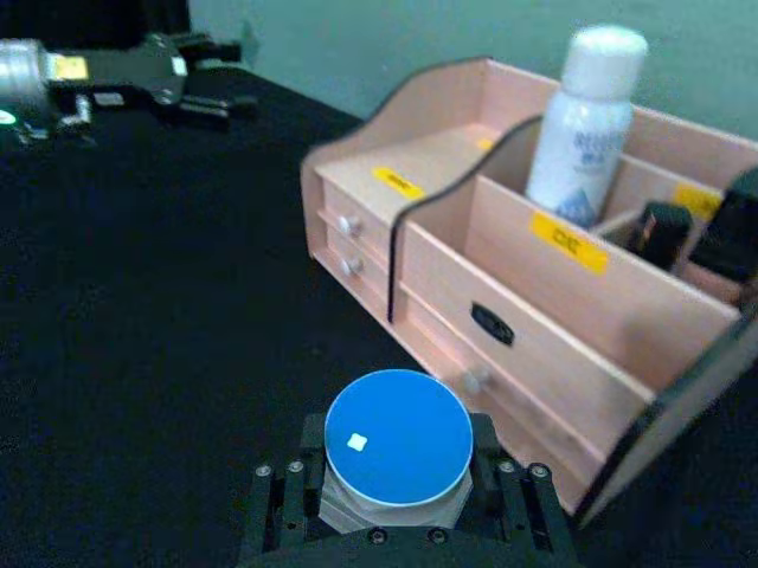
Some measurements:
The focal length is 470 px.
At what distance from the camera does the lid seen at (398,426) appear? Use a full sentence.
The depth at the lid seen at (398,426) is 14.8 centimeters.
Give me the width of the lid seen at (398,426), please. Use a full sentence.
The physical width of the lid seen at (398,426) comes out to 4.5 centimeters.
